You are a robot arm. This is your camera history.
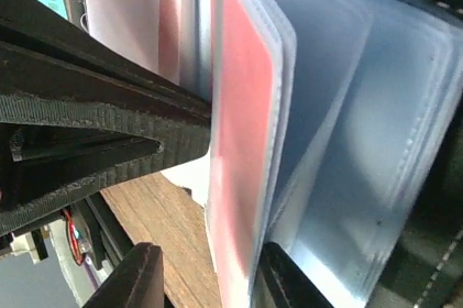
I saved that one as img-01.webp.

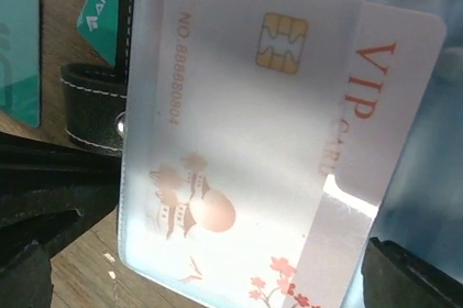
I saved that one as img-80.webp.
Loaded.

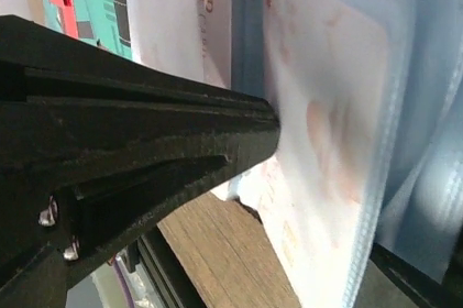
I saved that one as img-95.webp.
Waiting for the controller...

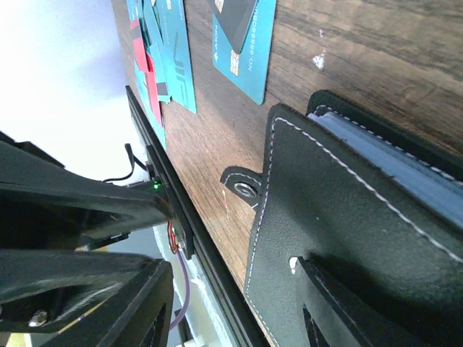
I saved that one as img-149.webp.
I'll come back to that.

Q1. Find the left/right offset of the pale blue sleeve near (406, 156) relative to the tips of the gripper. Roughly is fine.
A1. Right by 0.04 m

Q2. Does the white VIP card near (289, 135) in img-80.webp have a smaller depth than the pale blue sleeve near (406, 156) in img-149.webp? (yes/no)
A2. No

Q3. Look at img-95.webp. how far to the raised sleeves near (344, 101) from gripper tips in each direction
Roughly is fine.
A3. Right by 0.03 m, up by 0.04 m, forward by 0.00 m

